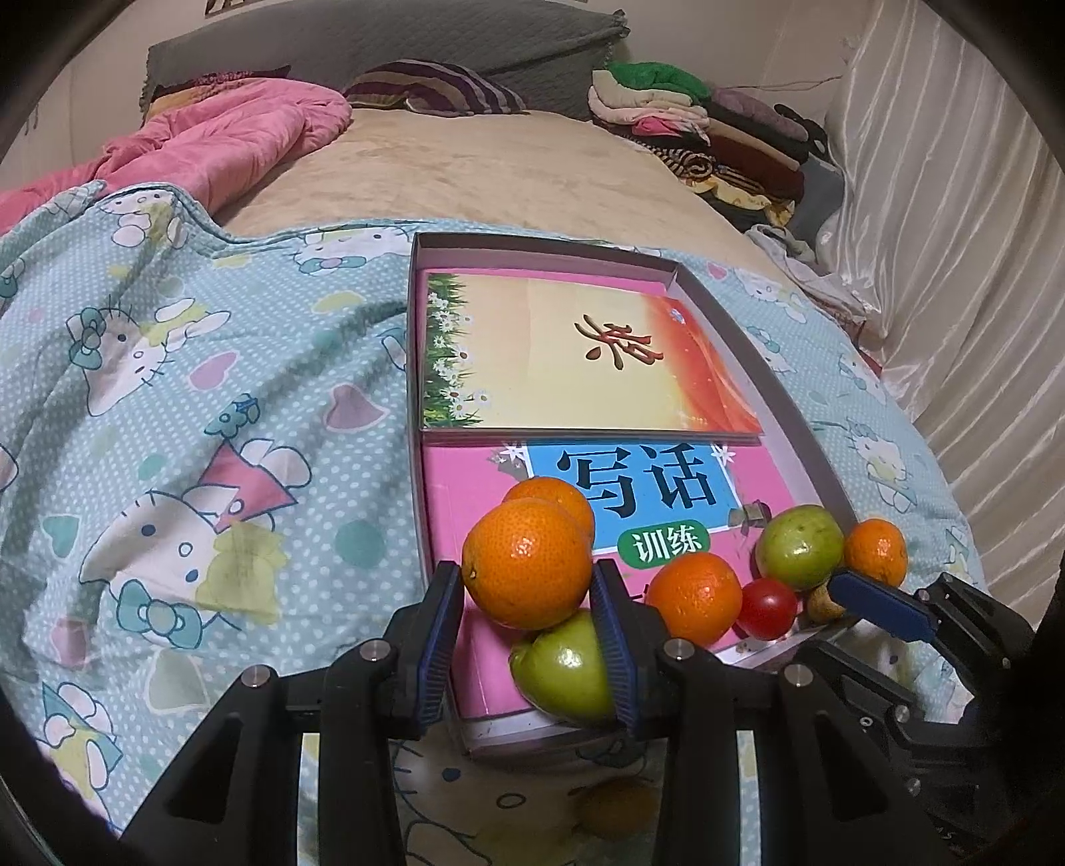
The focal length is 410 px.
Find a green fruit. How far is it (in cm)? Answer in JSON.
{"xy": [566, 666], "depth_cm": 10.7}
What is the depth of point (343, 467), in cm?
16.1
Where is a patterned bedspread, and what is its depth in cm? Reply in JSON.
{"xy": [199, 414], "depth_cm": 15.7}
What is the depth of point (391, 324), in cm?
22.9
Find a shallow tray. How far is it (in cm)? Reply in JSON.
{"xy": [786, 426], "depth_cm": 22.9}
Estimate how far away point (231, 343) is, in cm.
19.0
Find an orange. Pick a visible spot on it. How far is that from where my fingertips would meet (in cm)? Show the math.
Where the fingertips would meet: pixel (528, 572), depth: about 13.1 cm
Orange: pixel (525, 572), depth: about 10.4 cm
Forward = object depth - fingertip depth = 10.4 - 13.1 = -2.7 cm
Right of the fingertips: about -0.1 cm
Down from the fingertips: about -0.7 cm
Distance = sqrt(forward^2 + right^2 + down^2) = sqrt((-2.7)^2 + (-0.1)^2 + (-0.7)^2) = 2.8 cm
